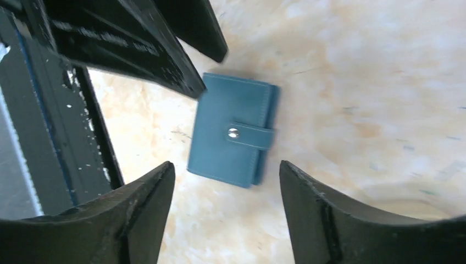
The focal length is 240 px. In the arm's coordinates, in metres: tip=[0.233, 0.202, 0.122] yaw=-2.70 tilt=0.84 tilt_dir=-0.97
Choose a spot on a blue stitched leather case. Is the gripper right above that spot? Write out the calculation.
Blue stitched leather case: pixel (237, 105)
Where the gripper would land: (243, 151)
Gap right in the picture ≈ -0.006 m
Gap up in the picture ≈ 0.043 m
Picture right, in the arm's axes = (cos(yaw), sin(yaw)) = (cos(-2.70), sin(-2.70)) = (-0.904, -0.427)
Picture up, in the arm's axes = (-sin(yaw), cos(yaw)) = (0.427, -0.904)
Move = gap right * picture right + gap up * picture up = -0.006 * (-0.904, -0.427) + 0.043 * (0.427, -0.904) = (0.024, -0.036) m
Goal = tip + move = (0.233, 0.202) + (0.024, -0.036) = (0.257, 0.166) m
Distance to move = sqrt(0.024^2 + (-0.036)^2) = 0.043 m
Lined up (within 0.02 m)? 0.043 >= 0.02, so no
